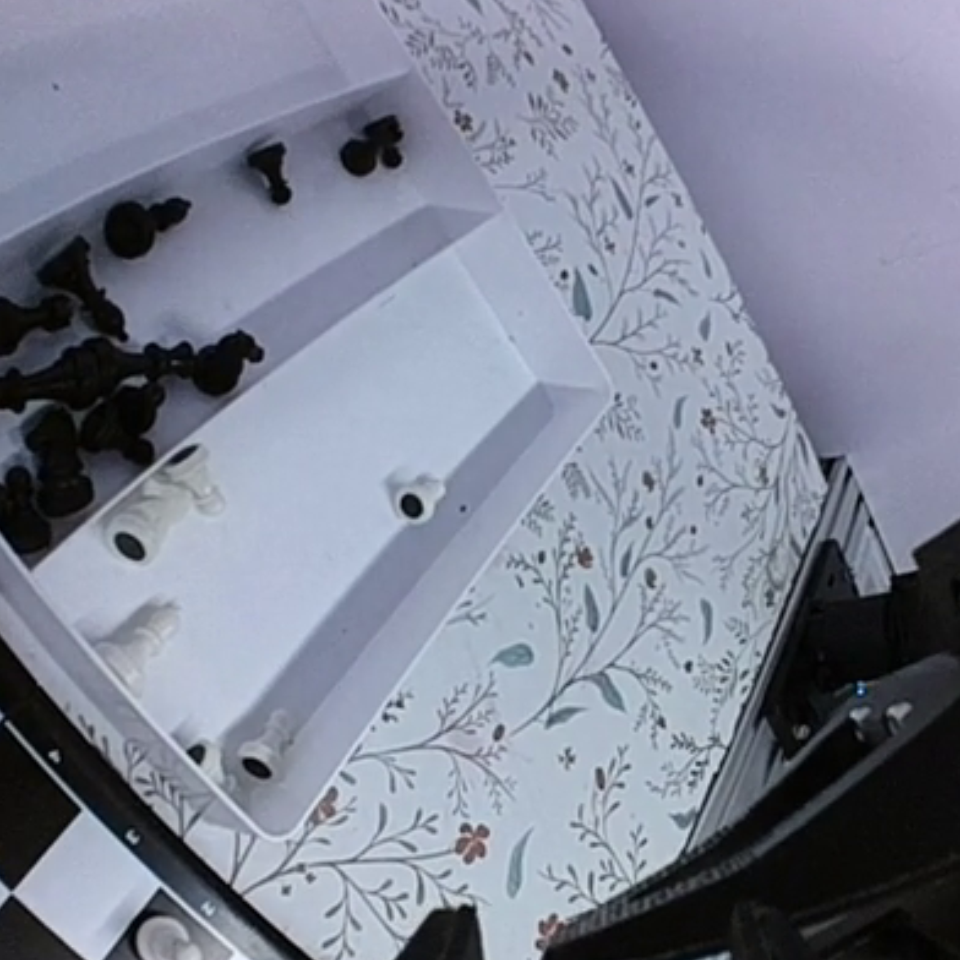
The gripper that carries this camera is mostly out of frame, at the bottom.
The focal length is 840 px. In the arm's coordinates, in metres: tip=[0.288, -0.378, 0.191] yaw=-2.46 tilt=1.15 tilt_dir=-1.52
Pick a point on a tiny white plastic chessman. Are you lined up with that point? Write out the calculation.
Tiny white plastic chessman: at (162, 941)
Spot straight below the gripper: (118, 852)
Offset right in the picture: about 0.013 m
Offset up in the picture: about -0.024 m
Picture right, in the arm's axes = (cos(yaw), sin(yaw)) = (cos(-2.46), sin(-2.46)) = (-0.777, -0.630)
Picture up, in the arm's axes = (-sin(yaw), cos(yaw)) = (0.630, -0.777)
Move = offset right * picture right + offset up * picture up = 0.013 * (-0.777, -0.630) + (-0.024) * (0.630, -0.777) = (-0.025, 0.010) m
Target = tip + move = (0.288, -0.378) + (-0.025, 0.010) = (0.263, -0.368) m
Length of the move = sqrt((-0.025)^2 + 0.010^2) = 0.027 m
Lined up (within 0.02 m)? 0.027 >= 0.02, so no
